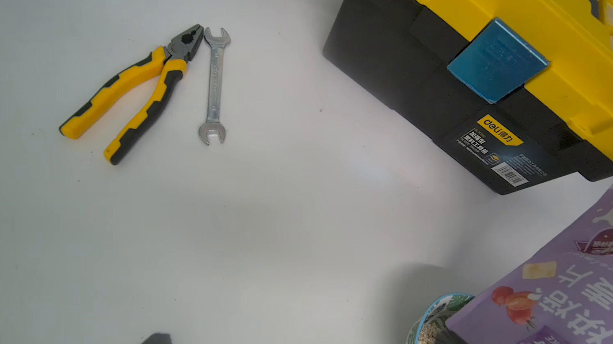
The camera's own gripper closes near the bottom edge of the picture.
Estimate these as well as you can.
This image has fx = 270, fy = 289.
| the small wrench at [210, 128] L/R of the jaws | left |
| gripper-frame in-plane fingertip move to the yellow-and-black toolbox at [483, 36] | right: 6.7 inches, up: 3.6 inches |
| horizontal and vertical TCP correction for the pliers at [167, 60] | left: 5.4 inches, up: 2.8 inches |
